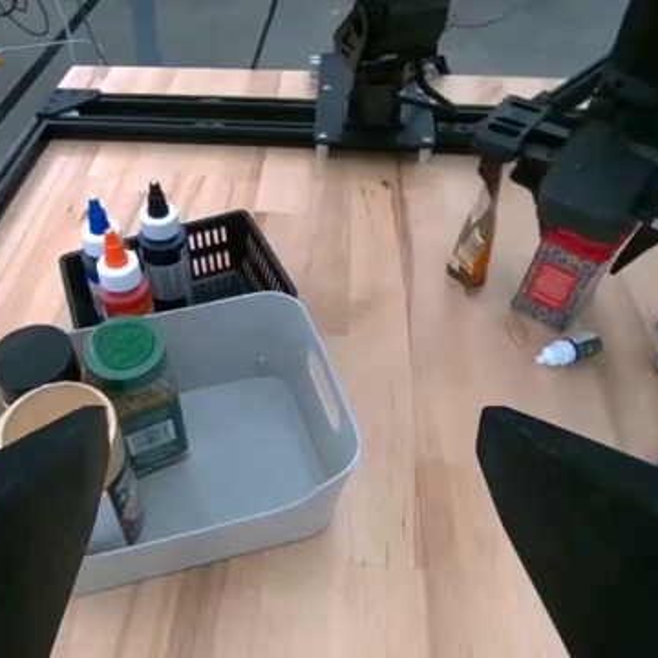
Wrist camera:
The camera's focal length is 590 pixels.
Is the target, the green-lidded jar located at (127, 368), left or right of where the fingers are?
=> Left
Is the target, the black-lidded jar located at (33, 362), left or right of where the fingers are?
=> Left
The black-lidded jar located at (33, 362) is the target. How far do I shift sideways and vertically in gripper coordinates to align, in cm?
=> 11.9 cm to the left / 6.2 cm down
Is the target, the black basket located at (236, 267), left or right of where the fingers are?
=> Left
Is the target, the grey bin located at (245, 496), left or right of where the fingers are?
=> Left
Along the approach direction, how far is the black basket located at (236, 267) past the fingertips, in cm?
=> 39.9 cm
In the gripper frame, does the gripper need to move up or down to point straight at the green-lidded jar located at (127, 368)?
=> Down
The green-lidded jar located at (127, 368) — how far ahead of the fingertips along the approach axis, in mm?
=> 188 mm
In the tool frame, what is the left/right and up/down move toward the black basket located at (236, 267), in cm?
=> 1.8 cm to the left / 6.4 cm down
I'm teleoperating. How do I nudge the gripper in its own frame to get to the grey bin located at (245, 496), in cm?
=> 1.0 cm to the left / 16.8 cm down / 22.0 cm forward
